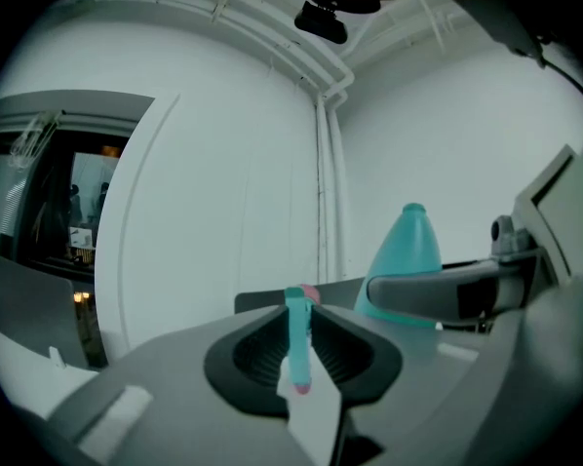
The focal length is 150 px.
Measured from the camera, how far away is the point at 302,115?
1.042 metres

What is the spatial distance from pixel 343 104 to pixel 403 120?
79.3 centimetres

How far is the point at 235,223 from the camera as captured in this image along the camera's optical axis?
63.3 centimetres

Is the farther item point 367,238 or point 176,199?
point 367,238

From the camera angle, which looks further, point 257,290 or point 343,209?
point 343,209

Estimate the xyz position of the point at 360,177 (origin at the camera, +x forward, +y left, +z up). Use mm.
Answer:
(1063, -544, 439)

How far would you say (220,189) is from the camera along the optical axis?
60.3cm

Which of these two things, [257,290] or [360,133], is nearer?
[257,290]

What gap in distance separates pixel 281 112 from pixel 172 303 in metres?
1.278

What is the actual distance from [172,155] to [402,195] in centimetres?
125.8

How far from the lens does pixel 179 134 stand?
48.8 cm

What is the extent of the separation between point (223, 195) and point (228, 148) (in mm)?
250

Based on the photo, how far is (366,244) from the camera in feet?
3.143

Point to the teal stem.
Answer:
(298, 346)

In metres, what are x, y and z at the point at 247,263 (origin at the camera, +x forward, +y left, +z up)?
(0.647, 0.201, -0.140)

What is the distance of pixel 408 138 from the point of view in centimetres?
78.3

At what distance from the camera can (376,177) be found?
3.139 ft

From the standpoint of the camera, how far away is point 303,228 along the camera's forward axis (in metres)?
0.892
